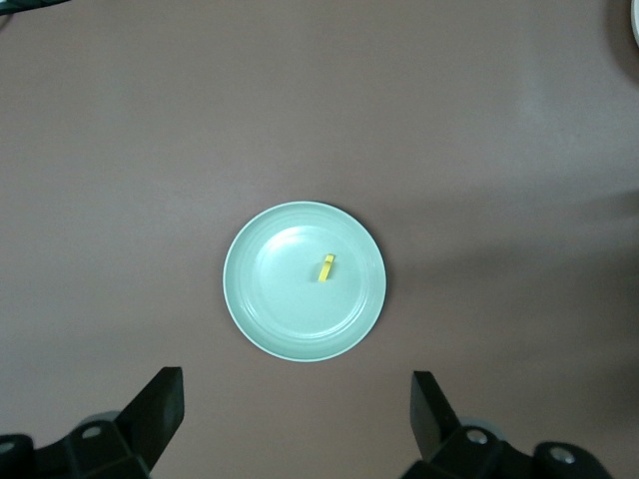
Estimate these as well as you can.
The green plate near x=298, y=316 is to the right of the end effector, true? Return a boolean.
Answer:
false
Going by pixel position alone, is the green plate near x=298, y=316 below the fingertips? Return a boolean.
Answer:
false
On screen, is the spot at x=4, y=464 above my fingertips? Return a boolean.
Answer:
false
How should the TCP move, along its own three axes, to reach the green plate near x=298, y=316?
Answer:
0.9 inches left, 2.4 inches down, 12.9 inches forward
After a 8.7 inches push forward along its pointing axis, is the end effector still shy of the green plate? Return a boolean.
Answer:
true
